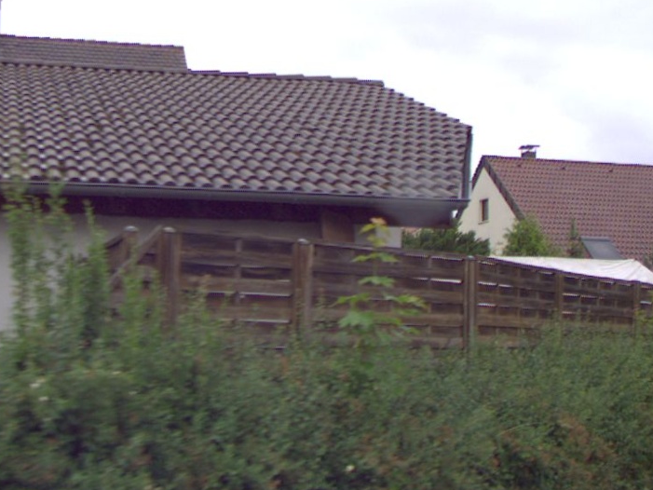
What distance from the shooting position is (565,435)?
666 cm

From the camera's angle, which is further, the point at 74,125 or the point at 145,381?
the point at 74,125

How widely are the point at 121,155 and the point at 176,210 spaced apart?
2.12 ft

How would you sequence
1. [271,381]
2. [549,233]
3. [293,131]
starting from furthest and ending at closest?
1. [549,233]
2. [293,131]
3. [271,381]

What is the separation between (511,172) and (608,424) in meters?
32.9

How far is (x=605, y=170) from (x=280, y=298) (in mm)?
37368

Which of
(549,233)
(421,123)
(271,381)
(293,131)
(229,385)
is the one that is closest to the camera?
(229,385)

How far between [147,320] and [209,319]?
14.1 inches

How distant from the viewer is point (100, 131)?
834cm

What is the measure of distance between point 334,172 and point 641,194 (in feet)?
115

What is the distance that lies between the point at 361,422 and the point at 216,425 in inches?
45.6

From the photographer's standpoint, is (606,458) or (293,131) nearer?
(606,458)

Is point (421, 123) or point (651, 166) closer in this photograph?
point (421, 123)

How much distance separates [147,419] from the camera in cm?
448

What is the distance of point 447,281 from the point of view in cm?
752

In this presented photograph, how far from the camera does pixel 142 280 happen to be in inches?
194

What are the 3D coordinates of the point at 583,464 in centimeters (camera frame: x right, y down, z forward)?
(170, 143, 657)

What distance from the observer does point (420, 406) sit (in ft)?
19.9

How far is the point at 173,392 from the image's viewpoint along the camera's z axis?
4.52 m

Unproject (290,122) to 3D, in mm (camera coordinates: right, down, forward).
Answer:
(-404, -1226, 9843)

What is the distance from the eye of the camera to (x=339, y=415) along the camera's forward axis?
5127 mm

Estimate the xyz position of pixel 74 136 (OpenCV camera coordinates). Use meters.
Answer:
(-2.27, -0.96, 8.18)

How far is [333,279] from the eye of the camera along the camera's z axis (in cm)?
659
